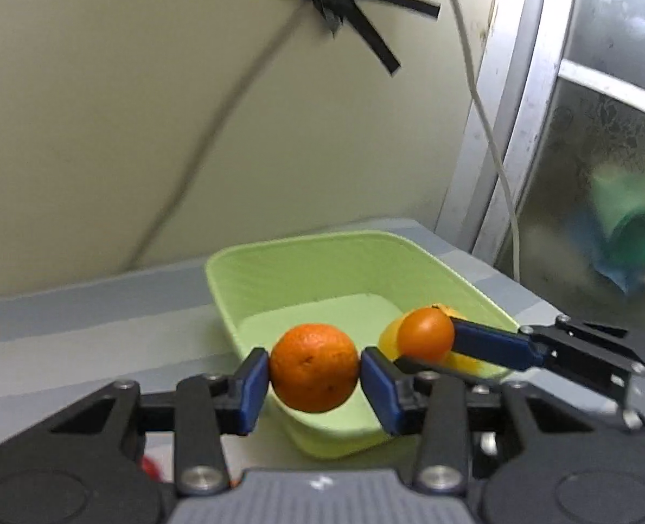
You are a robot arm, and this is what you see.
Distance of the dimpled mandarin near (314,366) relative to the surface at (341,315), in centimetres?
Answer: around 19 cm
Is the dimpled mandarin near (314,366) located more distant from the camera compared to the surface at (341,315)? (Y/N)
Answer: N
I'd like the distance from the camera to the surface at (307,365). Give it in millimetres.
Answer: around 132 mm
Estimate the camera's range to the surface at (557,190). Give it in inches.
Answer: around 19 in
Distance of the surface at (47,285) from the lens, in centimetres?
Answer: around 30 cm
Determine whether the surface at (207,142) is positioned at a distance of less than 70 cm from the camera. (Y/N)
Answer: Y
